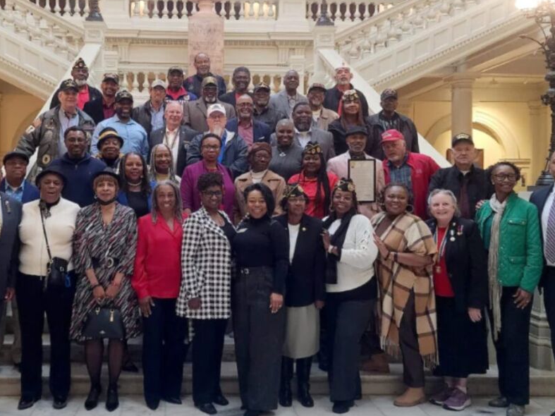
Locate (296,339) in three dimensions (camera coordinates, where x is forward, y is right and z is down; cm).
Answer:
(557, 16, 108)

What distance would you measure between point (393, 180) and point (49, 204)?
3255mm

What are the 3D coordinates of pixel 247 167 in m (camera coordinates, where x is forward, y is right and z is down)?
(7.00, -0.31, -0.42)

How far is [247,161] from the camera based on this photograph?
702 centimetres

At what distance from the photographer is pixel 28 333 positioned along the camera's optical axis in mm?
5465

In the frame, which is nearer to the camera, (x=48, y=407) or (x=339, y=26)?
(x=48, y=407)

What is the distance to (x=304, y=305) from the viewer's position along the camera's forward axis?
5559mm

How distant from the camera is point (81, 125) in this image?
7.09 meters

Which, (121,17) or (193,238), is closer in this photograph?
(193,238)

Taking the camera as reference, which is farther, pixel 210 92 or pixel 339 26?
pixel 339 26

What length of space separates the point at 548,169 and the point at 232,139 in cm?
317

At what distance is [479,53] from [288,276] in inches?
422

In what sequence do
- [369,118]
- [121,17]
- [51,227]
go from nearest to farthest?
[51,227] < [369,118] < [121,17]

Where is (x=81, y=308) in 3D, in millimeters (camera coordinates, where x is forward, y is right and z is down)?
(5401, -1572, 806)

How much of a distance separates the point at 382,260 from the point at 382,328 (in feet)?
1.88

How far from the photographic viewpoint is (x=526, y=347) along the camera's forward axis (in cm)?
562

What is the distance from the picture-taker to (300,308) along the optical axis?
18.3 ft

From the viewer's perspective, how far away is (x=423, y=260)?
5.55m

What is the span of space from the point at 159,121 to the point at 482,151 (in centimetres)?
1504

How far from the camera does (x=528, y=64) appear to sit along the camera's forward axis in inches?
666

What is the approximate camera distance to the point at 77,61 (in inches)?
339

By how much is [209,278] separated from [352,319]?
1.23m

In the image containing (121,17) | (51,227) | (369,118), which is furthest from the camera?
(121,17)
